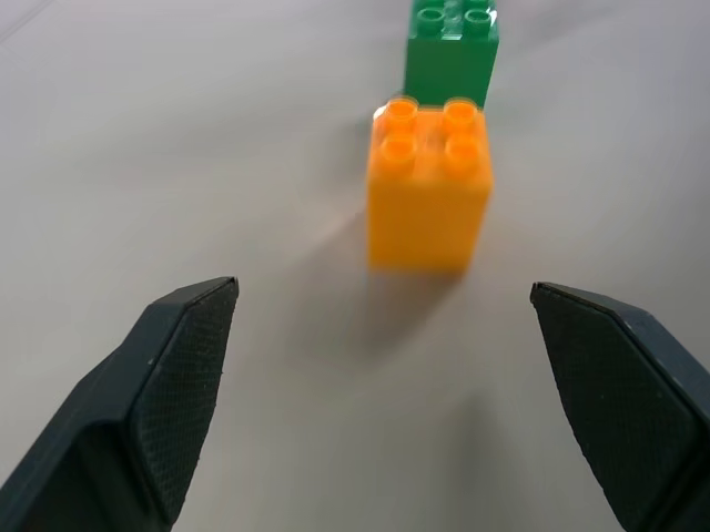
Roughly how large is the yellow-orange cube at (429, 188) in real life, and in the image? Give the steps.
Actual span ~ 4.9 cm
Opposite edges: (428, 270), (431, 107)
Apparent span = sqrt((431 - 428)**2 + (270 - 107)**2) = 163 px
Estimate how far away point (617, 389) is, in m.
0.070
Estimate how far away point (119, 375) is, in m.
0.061
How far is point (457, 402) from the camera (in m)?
0.112
